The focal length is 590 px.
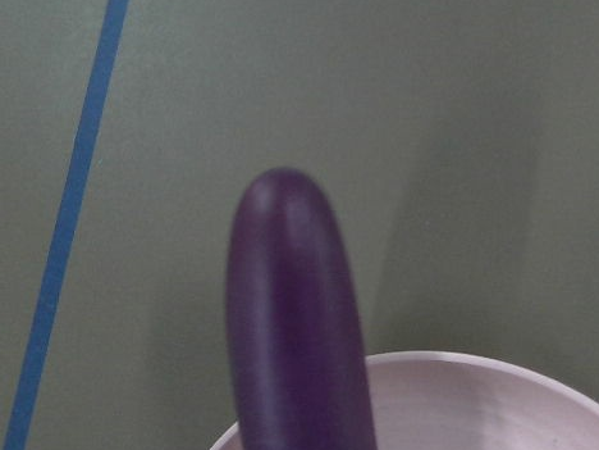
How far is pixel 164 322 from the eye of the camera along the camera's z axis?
255mm

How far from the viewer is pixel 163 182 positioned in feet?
0.869

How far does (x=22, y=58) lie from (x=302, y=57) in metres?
0.137

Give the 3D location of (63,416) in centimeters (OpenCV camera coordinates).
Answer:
(-10.3, 8.3, 26.0)

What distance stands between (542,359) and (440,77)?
118mm

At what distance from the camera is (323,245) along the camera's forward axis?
0.184 metres

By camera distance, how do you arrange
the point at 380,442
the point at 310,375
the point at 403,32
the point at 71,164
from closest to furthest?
the point at 310,375 → the point at 380,442 → the point at 403,32 → the point at 71,164

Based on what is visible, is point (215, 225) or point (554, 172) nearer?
point (554, 172)

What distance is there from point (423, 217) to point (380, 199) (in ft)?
0.061

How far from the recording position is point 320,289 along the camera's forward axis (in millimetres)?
172

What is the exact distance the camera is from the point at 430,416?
0.704 feet

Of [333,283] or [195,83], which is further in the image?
[195,83]

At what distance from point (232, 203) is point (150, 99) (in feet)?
0.205

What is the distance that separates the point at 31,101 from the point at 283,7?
0.414 ft

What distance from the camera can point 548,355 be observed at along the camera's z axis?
216mm

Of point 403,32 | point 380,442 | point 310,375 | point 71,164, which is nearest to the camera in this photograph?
point 310,375

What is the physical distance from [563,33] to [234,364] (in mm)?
179

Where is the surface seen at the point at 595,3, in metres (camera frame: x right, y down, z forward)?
(0.116, -0.087, 0.232)

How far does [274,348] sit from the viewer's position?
0.164m

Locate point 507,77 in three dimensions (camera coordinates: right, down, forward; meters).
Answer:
(0.083, -0.058, 0.236)

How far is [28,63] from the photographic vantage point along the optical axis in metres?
0.290

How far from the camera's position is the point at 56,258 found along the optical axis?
27.2cm
